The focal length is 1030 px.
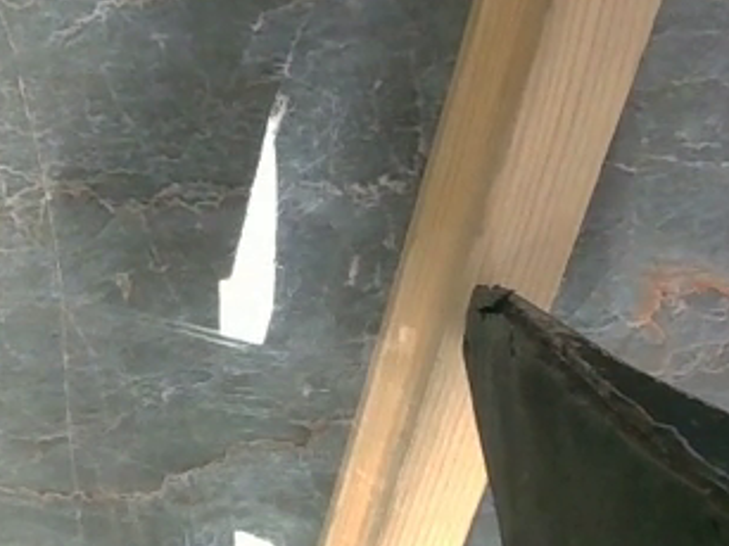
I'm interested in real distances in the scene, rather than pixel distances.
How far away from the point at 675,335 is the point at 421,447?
47mm

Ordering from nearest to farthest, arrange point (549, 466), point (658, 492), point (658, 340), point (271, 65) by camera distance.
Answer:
1. point (658, 492)
2. point (549, 466)
3. point (271, 65)
4. point (658, 340)

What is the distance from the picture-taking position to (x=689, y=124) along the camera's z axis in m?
0.17

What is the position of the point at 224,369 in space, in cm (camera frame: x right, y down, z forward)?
(-2.5, 1.7, 18.4)

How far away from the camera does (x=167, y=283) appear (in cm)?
17.5

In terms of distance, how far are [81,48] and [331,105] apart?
4.0 centimetres

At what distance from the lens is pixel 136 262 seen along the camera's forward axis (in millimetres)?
173

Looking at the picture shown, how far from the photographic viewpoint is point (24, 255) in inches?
6.75

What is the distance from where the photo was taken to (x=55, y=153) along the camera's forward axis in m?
0.16

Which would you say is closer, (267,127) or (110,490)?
(267,127)

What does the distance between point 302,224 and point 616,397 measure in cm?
7.7

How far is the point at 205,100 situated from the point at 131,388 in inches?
2.23

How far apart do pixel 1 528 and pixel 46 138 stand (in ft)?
0.27

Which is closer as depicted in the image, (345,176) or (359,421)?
(345,176)

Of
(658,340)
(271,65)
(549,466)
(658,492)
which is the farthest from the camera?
(658,340)

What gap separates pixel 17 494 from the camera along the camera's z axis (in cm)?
19.5

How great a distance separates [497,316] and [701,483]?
2.21 inches

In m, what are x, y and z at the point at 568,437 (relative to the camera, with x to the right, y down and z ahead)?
(0.021, 0.017, 0.111)

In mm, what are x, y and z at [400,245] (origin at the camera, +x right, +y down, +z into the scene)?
(5, -5, 174)

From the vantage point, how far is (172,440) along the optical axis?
190mm

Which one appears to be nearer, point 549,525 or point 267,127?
point 549,525

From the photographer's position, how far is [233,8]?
15.4 centimetres

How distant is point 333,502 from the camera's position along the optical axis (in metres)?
0.20
